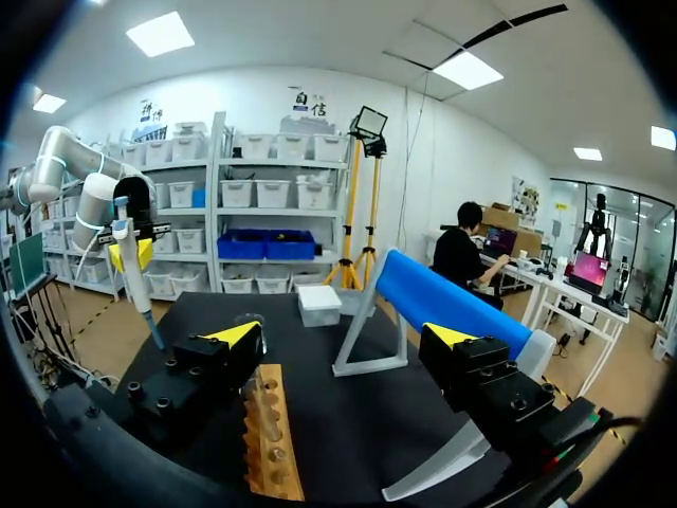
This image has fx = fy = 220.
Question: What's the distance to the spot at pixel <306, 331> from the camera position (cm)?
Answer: 55

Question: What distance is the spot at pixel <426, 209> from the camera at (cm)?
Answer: 273

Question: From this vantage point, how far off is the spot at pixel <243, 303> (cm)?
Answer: 65

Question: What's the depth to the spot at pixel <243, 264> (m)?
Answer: 2.06

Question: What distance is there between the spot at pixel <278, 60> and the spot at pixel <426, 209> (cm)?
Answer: 258

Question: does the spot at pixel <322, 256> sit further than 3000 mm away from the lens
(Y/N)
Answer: N

